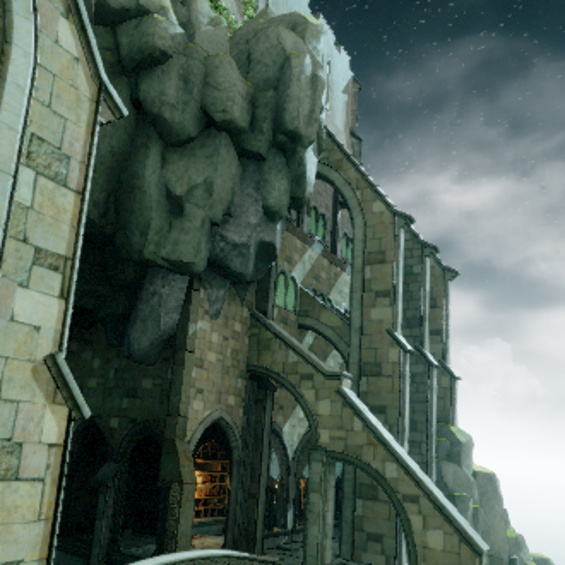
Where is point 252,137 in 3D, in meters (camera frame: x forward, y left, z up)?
(21.91, 1.26, 5.56)

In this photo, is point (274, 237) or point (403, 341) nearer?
point (274, 237)

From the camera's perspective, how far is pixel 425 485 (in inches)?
728

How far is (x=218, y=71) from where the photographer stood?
21.0 meters

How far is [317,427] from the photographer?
21.1m

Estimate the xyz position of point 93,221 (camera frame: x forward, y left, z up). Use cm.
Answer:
(2024, 716, 224)

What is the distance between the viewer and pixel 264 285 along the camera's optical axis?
80.8 ft

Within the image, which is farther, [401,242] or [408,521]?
[401,242]

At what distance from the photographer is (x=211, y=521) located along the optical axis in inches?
1000

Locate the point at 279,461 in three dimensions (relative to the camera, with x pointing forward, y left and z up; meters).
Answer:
(25.32, 0.18, -8.49)

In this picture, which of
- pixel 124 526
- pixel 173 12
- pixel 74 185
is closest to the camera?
pixel 74 185

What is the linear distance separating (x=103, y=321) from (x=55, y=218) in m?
13.0

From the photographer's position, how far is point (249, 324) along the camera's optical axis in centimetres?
2404

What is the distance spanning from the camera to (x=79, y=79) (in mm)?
10758

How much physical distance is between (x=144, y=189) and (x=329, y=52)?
74.2ft

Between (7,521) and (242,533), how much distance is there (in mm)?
14908

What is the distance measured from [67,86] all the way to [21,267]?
375cm

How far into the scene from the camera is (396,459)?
63.3ft

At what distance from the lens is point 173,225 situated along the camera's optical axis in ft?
66.8

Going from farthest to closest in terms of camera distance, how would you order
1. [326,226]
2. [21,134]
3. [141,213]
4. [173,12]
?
1. [326,226]
2. [173,12]
3. [141,213]
4. [21,134]

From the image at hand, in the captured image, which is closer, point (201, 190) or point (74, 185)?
point (74, 185)

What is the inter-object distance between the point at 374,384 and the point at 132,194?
13344 millimetres

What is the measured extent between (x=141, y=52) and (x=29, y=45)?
11.2 metres
